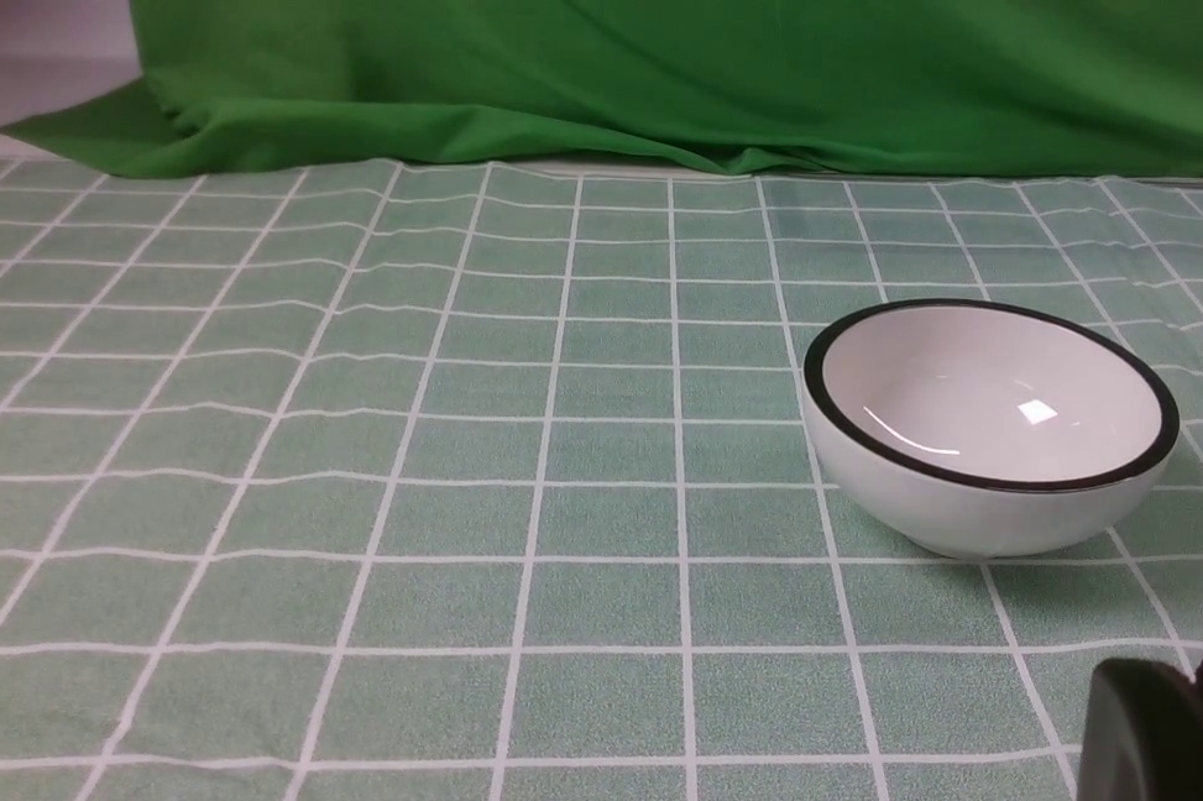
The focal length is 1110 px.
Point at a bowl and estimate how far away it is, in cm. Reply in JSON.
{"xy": [987, 418], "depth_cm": 38.2}
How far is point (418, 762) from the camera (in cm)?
28.0
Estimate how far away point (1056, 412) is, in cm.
37.4
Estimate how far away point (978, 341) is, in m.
0.39
